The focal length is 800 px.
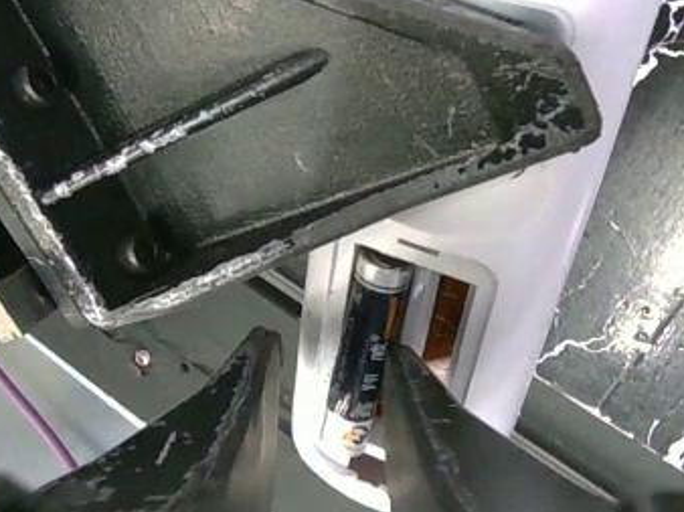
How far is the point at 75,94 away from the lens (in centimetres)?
12.6

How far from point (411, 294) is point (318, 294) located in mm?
18

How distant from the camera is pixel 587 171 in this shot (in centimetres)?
11.2

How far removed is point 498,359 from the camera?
13.4 centimetres

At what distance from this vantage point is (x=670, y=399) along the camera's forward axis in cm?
29.5

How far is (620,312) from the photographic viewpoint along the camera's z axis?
293 millimetres

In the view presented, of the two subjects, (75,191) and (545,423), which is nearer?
(75,191)

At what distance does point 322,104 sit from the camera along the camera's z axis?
11.0 cm

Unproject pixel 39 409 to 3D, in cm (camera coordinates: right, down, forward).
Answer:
(-18.8, 9.6, 49.0)

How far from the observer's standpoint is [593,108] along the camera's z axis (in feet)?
0.321

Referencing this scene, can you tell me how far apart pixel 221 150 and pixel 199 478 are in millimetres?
54

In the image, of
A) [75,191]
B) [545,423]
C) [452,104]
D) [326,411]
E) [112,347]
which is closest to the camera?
[452,104]

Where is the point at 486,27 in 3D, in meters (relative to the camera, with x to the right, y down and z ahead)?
(0.018, -0.028, 0.098)

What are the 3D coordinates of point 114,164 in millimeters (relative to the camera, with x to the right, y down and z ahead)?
(-34, -13, 117)

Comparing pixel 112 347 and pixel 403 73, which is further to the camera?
pixel 112 347

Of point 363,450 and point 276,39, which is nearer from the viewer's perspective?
point 276,39

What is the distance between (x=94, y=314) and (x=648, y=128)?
20.7cm

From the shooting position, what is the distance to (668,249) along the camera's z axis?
0.277 metres

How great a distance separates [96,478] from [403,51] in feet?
0.207

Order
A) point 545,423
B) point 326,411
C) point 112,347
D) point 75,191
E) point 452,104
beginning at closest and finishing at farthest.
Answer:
point 452,104 < point 75,191 < point 326,411 < point 545,423 < point 112,347

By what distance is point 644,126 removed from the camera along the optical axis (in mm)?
266
